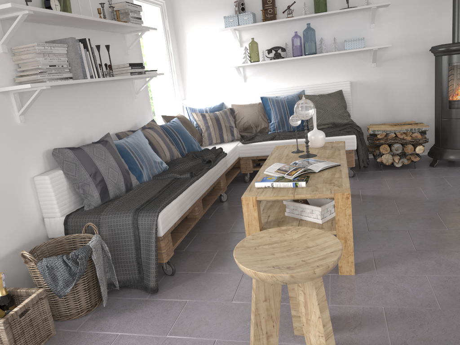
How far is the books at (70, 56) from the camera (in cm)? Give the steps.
Endpoints: (65, 38), (74, 80)
Actual size ≈ 28.5 cm
Apparent size = √((74 - 65)² + (80 - 38)²) = 43 px
Focal length ≈ 400 px
Distance = focal length · actual size / apparent size = 400 · 28.5 / 43 = 265.1 cm
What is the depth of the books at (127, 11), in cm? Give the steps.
Endpoints: (117, 10), (140, 11)
Actual size ≈ 20.6 cm
Apparent size = √((140 - 117)² + (11 - 10)²) = 23 px
Distance = focal length · actual size / apparent size = 400 · 20.6 / 23 = 358.3 cm
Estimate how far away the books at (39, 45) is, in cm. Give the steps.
Endpoints: (11, 47), (67, 44)
Actual size ≈ 34.4 cm
Apparent size = √((67 - 11)² + (47 - 44)²) = 56 px
Distance = focal length · actual size / apparent size = 400 · 34.4 / 56 = 245.7 cm
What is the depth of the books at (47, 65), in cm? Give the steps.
Endpoints: (19, 66), (68, 64)
Actual size ≈ 31.0 cm
Apparent size = √((68 - 19)² + (66 - 64)²) = 49 px
Distance = focal length · actual size / apparent size = 400 · 31.0 / 49 = 253.1 cm
